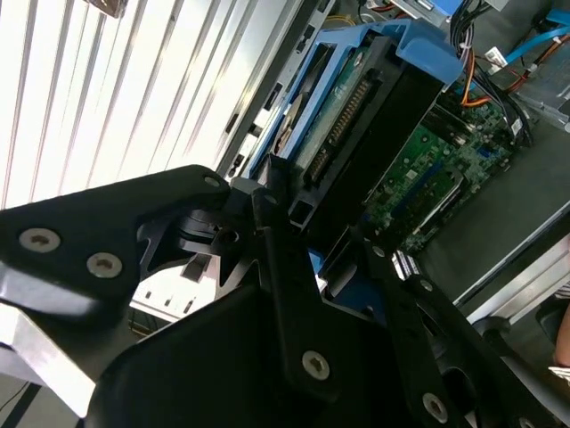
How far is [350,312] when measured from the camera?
9.1 cm

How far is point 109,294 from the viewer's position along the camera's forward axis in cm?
6.4

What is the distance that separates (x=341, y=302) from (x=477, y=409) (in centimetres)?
4.6

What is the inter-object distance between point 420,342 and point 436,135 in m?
0.458

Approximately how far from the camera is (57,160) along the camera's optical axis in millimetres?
546

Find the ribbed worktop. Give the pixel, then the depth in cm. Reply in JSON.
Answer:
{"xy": [81, 99], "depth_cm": 49.5}

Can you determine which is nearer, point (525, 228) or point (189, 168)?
point (189, 168)

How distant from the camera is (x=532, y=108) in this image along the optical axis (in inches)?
15.66

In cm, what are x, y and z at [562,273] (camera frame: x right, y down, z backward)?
(49.9, 10.9, -62.4)

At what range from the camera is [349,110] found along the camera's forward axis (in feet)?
0.410

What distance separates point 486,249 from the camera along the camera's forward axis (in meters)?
0.444

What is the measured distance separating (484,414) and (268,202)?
0.266 ft

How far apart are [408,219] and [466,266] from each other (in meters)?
0.097

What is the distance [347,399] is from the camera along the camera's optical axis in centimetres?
6.6

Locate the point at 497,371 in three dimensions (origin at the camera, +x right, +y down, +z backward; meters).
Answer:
(0.055, 0.041, -0.090)

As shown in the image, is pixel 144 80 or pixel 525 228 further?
pixel 144 80

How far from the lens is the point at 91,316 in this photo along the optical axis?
0.209 feet

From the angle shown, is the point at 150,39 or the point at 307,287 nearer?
the point at 307,287
